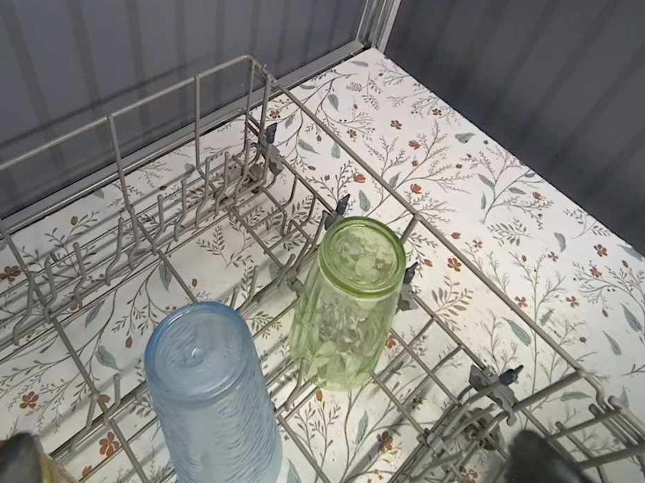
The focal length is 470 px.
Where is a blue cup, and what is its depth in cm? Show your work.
Position in the image: (204, 374)
Edges: (160, 425), (268, 394)
Apparent size = sqrt((268 - 160)^2 + (425 - 394)^2) = 112 px
Actual size: about 6.6 cm
Distance from the camera = focal length * actual size / apparent size = 470 * 6.6 / 112 = 27.7 cm
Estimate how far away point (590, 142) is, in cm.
61.6
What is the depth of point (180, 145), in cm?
60.5
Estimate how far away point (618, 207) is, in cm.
62.7
